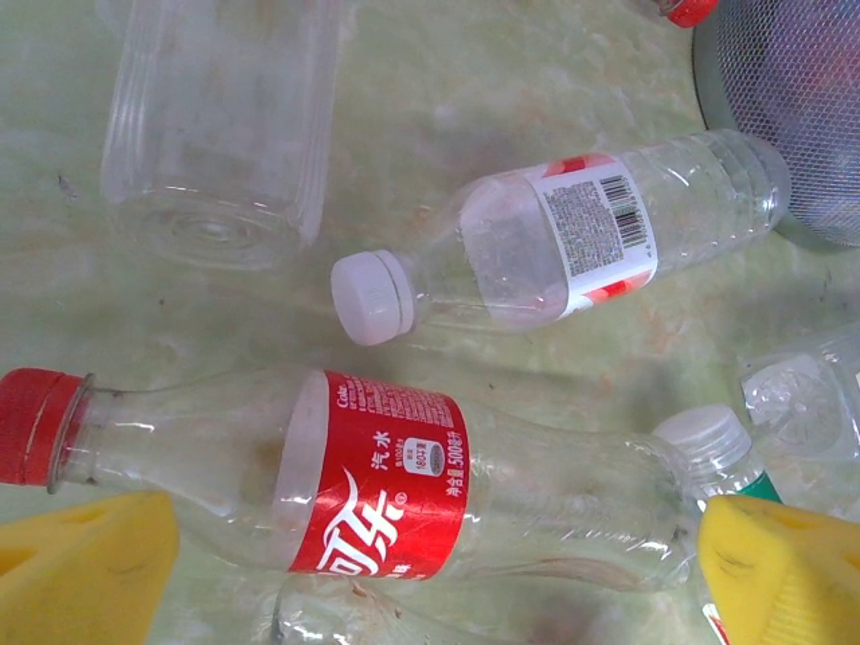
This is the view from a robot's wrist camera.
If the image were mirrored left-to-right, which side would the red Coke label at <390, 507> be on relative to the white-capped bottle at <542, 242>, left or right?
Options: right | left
right
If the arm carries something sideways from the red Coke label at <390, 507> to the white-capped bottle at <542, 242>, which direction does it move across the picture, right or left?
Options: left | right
right
